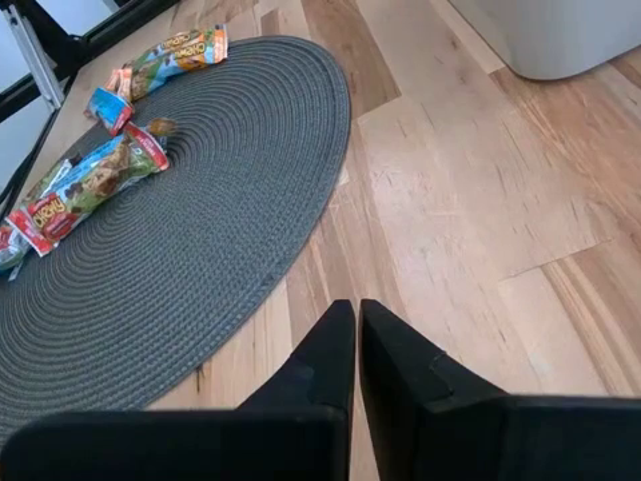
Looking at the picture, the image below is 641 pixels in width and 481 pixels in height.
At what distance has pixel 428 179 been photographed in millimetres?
215

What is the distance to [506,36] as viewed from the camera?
21.4 centimetres

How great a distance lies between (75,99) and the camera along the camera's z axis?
0.575m

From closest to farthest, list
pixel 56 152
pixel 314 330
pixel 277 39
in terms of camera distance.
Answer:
1. pixel 314 330
2. pixel 277 39
3. pixel 56 152

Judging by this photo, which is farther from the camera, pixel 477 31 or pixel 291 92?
pixel 291 92

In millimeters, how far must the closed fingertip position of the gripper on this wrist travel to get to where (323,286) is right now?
97

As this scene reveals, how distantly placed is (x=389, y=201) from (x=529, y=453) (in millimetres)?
187

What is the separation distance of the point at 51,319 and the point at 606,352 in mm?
313

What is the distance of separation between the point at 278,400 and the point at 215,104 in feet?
1.115

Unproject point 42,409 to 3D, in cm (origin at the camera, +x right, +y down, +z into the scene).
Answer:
(-15.9, 9.6, 24.1)

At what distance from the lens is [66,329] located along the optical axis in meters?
0.275

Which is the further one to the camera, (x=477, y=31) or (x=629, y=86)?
(x=477, y=31)

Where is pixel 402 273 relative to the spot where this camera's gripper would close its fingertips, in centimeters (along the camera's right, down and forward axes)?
(2.8, -0.5, 8.2)

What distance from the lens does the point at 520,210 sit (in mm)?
184

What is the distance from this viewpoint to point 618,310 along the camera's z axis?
146 mm

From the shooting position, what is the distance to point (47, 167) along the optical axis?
472mm

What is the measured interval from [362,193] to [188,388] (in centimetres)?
13.0

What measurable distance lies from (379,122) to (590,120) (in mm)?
107

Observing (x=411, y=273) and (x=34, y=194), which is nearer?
(x=411, y=273)

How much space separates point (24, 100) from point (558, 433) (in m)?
0.850

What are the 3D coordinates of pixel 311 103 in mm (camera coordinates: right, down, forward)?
(-6, -92, 293)

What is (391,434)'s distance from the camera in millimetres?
73

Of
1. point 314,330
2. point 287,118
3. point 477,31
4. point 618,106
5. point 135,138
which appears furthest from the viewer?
point 135,138

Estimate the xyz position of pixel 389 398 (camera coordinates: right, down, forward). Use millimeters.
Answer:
(12, 27, 74)

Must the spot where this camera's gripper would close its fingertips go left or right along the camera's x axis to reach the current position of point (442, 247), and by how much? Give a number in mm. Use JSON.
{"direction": "right", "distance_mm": 45}

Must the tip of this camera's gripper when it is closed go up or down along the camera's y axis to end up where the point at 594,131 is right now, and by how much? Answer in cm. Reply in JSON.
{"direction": "up", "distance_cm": 6.5}

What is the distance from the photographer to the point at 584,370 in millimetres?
140
